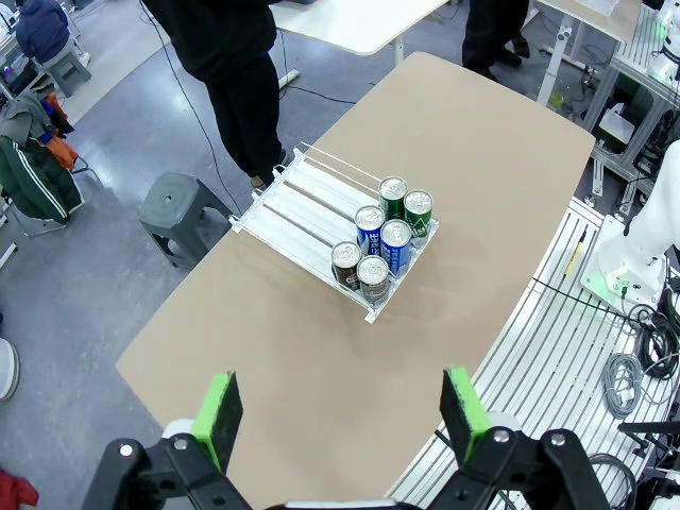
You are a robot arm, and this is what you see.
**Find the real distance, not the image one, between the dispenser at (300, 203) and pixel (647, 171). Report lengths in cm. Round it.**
191 cm

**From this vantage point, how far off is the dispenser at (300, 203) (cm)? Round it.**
84 cm

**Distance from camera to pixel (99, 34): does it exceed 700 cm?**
No

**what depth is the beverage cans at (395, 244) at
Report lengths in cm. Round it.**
62 cm

